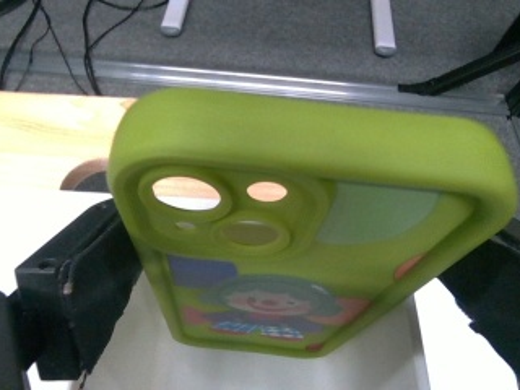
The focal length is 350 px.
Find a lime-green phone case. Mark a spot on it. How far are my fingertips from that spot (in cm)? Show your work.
Where the fingertips would meet: at (279, 221), depth ≈ 11.2 cm
Lime-green phone case: at (356, 194), depth ≈ 5.9 cm
Ahead = object depth - fingertip depth = 5.9 - 11.2 = -5.3 cm
Right of the fingertips ≈ 0.9 cm
Down from the fingertips ≈ -0.8 cm
Total distance = √(ahead² + right² + down²) = √((-5.3)² + 0.9² + (-0.8)²) = 5.4 cm
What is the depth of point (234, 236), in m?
0.075
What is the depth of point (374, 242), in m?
0.071
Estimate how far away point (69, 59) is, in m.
1.162
